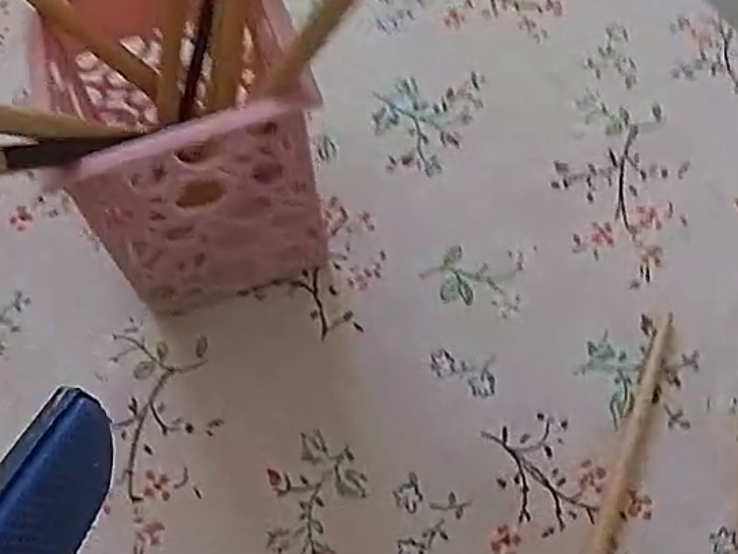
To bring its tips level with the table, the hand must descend 14.3 centimetres.
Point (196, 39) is 7.7 centimetres above the table.
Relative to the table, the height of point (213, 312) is 0.0 centimetres.
